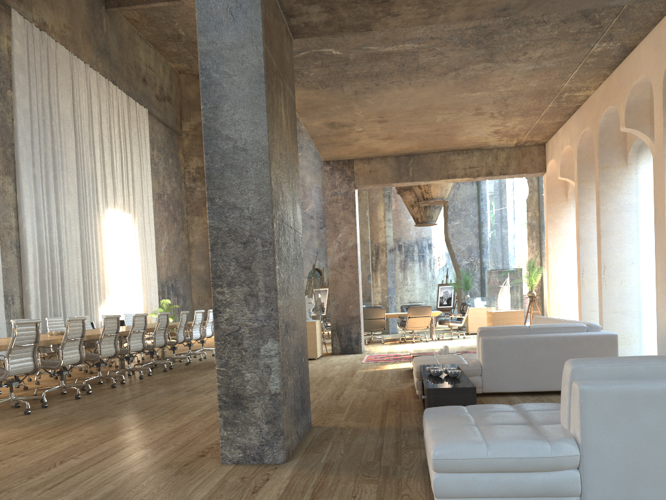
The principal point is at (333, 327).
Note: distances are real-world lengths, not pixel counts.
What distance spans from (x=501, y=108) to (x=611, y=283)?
3063 mm

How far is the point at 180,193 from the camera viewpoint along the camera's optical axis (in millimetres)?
25087

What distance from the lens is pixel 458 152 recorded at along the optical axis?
36.2 ft

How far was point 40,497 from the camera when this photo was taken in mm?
3331

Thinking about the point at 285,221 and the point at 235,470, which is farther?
the point at 285,221

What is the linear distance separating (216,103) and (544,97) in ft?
20.3

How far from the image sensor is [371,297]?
18309mm

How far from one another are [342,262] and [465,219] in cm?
735

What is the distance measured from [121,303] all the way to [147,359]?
7391 millimetres

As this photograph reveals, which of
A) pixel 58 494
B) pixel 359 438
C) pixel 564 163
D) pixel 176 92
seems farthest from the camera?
pixel 176 92

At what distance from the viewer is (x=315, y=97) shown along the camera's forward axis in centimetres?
781

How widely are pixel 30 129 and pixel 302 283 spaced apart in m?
13.4

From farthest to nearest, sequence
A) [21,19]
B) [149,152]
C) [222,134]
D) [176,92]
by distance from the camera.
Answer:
1. [176,92]
2. [149,152]
3. [21,19]
4. [222,134]

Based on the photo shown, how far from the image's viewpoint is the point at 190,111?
25.7 metres

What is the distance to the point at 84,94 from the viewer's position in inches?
680

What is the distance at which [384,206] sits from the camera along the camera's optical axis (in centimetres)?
1723

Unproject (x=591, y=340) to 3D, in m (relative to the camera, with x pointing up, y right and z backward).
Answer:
(-0.14, 2.61, -5.78)

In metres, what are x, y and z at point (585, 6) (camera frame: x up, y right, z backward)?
(2.50, 1.97, -4.45)

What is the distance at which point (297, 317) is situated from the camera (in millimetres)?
4468

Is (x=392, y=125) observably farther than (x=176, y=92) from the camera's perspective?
No

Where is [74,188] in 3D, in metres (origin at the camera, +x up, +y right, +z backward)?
(4.01, -7.48, -16.53)

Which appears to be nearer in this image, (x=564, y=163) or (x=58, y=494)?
(x=58, y=494)

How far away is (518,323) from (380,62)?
19.9 ft
